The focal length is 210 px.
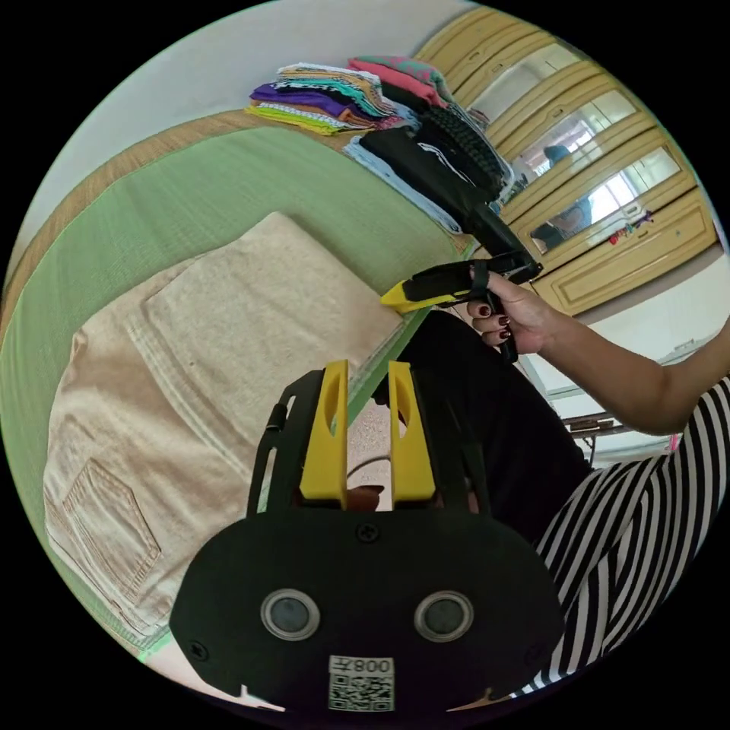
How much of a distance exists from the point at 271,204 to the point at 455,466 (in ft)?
1.730

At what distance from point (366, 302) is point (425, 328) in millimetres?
127

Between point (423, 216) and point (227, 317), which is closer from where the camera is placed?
point (227, 317)

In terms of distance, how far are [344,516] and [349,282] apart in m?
0.329

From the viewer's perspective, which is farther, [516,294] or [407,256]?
[407,256]

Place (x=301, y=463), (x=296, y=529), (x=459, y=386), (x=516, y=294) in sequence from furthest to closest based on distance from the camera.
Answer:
(x=459, y=386)
(x=516, y=294)
(x=301, y=463)
(x=296, y=529)

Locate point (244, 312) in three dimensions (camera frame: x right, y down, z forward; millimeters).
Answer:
(-175, -83, 263)

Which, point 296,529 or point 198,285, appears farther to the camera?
point 198,285

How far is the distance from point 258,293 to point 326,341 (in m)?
0.124

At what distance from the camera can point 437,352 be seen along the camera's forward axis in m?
0.364

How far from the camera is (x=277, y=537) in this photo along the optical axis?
4.5 cm

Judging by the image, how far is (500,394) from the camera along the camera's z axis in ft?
1.065

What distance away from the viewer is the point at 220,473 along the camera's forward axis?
8.27 inches

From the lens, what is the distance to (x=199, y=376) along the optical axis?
0.225 meters

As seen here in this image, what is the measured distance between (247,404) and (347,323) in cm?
17.8

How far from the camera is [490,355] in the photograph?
36.1 centimetres

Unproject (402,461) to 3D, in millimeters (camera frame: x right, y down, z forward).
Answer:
(12, 32, 72)

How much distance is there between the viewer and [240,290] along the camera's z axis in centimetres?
26.5

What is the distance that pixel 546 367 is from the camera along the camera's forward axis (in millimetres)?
1628

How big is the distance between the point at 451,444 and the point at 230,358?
278 mm

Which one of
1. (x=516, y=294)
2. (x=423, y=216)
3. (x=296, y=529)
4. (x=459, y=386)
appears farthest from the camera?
(x=423, y=216)

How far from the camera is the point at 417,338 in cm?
37.4

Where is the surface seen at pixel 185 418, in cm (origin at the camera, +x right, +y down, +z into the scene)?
(-23.0, 5.8, 20.5)
